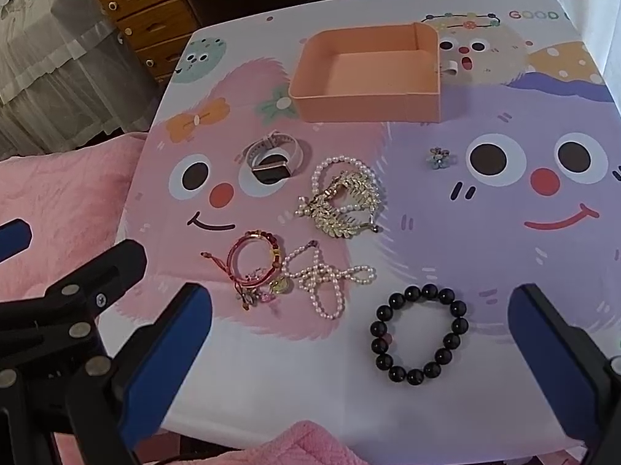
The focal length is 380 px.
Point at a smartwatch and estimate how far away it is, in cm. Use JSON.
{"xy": [274, 159], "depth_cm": 44.5}
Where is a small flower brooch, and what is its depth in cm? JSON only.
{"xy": [440, 157], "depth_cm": 39.0}
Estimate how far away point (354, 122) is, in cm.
45.0
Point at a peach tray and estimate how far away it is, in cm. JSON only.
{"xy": [368, 104], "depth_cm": 41.8}
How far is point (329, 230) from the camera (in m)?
0.38
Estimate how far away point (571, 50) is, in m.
0.45
